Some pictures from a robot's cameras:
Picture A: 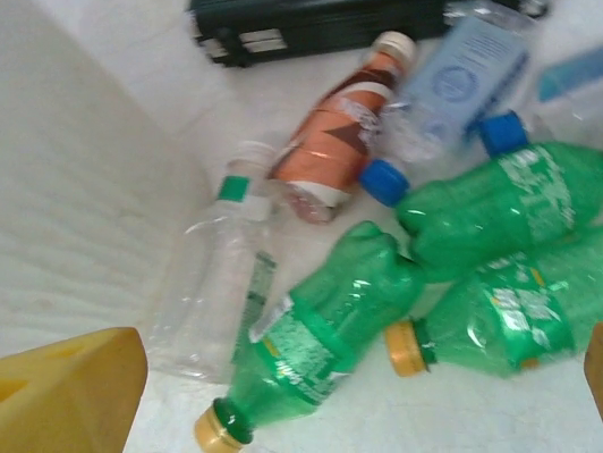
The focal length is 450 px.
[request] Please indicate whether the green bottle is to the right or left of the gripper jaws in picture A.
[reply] right
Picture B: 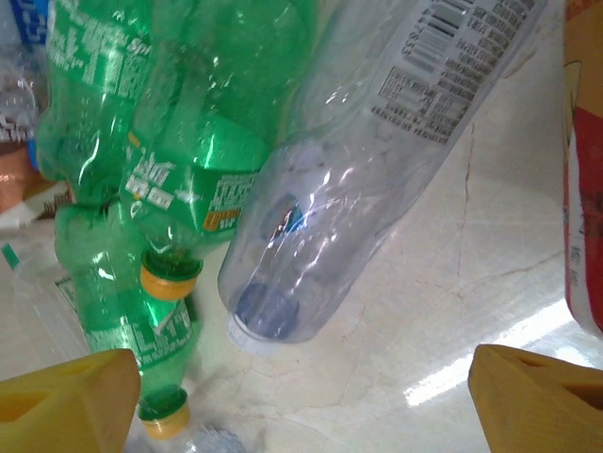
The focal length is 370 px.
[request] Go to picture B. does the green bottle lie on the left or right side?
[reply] left
